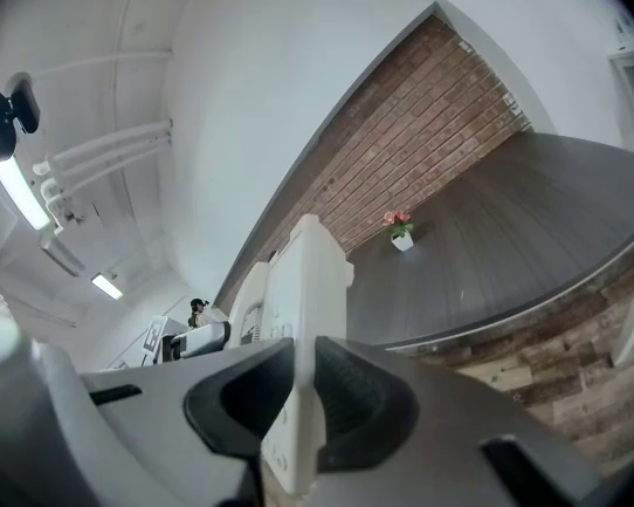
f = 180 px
More than 77 cm between the camera and the spot at (185, 131)? (Y/N) -> Y
Distance of the spot at (319, 191) from the lens, in cm? -> ~114.7 cm
Would you say the spot at (228, 244) is behind the spot at (276, 369), depth-wise, from the camera's view? (Y/N) -> Y
Report the depth value at the spot at (235, 179). (in cm) -> ~121.9 cm
Which has the larger depth value, the spot at (268, 89) or the spot at (173, 248)? -> The spot at (173, 248)
